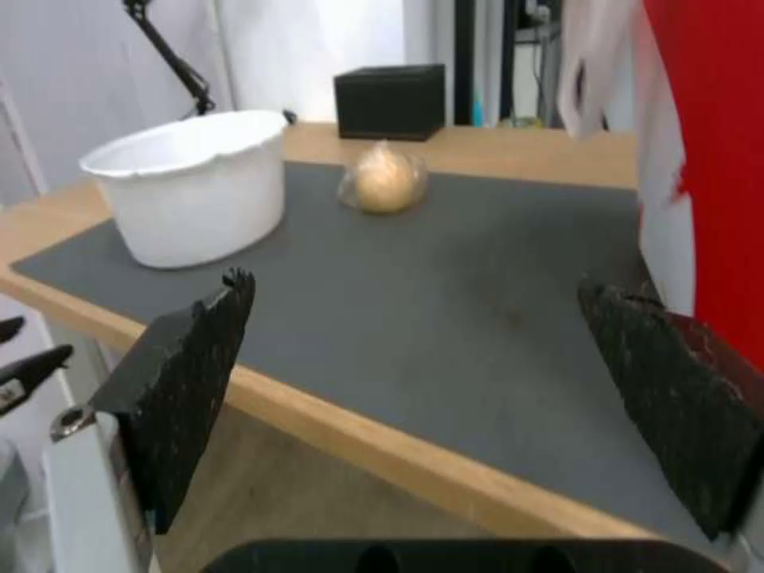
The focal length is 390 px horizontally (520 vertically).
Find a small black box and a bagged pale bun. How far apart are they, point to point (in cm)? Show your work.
Small black box: pixel (391, 99), depth ≈ 74.4 cm
Bagged pale bun: pixel (385, 180), depth ≈ 48.7 cm
Offset across the image ≈ 17.0 cm
Depth offset = 74.4 - 48.7 = 25.7 cm
Total distance = √(offset across the image² + depth offset²) = √(17.0² + 25.7²) = 30.8 cm
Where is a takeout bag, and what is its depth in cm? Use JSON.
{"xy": [709, 158], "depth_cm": 17.1}
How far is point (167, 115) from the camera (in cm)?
117.9
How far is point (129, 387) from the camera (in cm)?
7.8
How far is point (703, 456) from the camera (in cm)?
7.8
